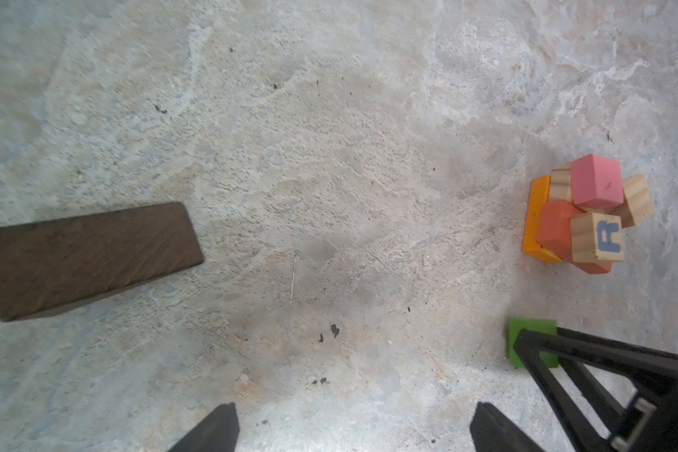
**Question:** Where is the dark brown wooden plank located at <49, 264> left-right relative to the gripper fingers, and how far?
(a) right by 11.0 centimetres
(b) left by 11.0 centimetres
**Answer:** b

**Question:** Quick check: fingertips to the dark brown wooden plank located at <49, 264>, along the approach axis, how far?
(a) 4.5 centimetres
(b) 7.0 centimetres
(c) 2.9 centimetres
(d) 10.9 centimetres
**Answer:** c

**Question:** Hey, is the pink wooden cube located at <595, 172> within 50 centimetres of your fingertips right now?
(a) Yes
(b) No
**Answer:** a

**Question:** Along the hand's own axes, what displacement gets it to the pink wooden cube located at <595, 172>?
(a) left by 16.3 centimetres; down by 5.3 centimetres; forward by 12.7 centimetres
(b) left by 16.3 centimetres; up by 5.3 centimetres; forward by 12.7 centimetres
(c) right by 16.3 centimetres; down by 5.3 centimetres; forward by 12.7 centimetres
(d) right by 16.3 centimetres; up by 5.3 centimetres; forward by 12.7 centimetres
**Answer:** d

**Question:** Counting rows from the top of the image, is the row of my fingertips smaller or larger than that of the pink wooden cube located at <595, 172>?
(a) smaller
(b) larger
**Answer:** b

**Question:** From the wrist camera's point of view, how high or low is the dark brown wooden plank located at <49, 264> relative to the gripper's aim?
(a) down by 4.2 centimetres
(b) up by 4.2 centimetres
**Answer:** b

